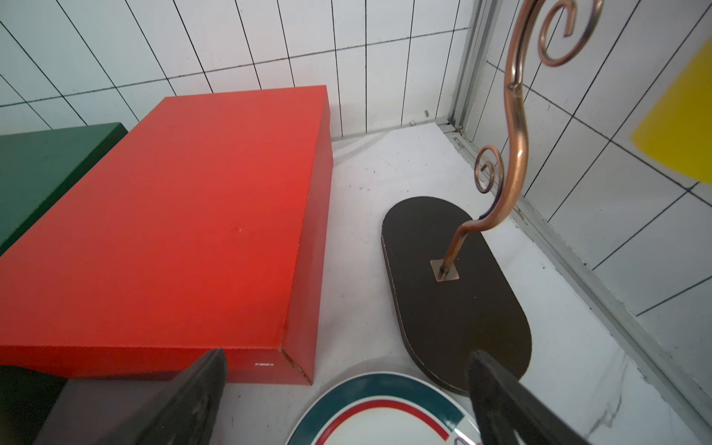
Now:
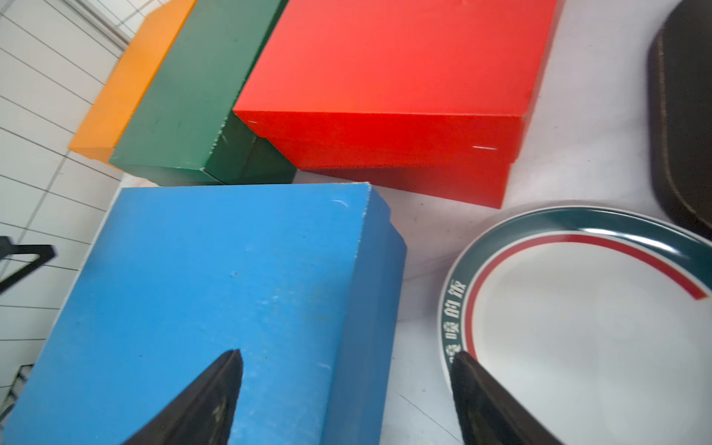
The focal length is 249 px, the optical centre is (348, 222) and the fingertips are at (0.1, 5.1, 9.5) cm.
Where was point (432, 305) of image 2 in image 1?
out of view
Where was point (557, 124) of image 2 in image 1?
[342, 293]
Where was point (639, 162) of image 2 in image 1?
[394, 320]
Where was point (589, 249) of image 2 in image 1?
[381, 413]
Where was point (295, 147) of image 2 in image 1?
[59, 367]
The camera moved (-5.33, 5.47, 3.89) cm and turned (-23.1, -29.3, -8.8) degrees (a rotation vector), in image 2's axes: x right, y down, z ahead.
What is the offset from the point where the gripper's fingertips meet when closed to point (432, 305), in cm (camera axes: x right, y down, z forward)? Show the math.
Match in image 1: out of view, so can't triangulate
Estimated depth ≈ 22.2 cm
Right of the camera ≈ 7.5 cm
Down from the camera ≈ 7.0 cm
Offset = (right, down, depth) - fingertips = (7.5, 7.0, 22.2) - (0.1, 5.1, 9.5) = (7.4, 1.9, 12.7) cm
Between the fingers? no
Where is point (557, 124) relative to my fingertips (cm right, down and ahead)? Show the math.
Match in image 1: (342, 293)
Lens distortion: small
With the camera's turn undone = (342, 293) rotated by (23.1, 29.3, 8.8) degrees = (475, 200)
Parallax in x = 475 - 557 = -82 px
Pixels from centre = 475 - 348 = 127 px
Depth = (focal length · move right - pixels from centre · move ahead) / parallax = (249 · (-5.33) - 127 · 3.89) / (-82) = (-1327.17 - 494.03) / (-82) = -1821.2 / (-82) = 22.2 cm
Right of the camera ≈ 18.6 cm
Down from the camera ≈ -8.2 cm
Offset = (right, down, depth) - fingertips = (18.6, -8.2, 22.2) - (0.1, 5.1, 9.5) = (18.5, -13.3, 12.7) cm
Between the fingers? no
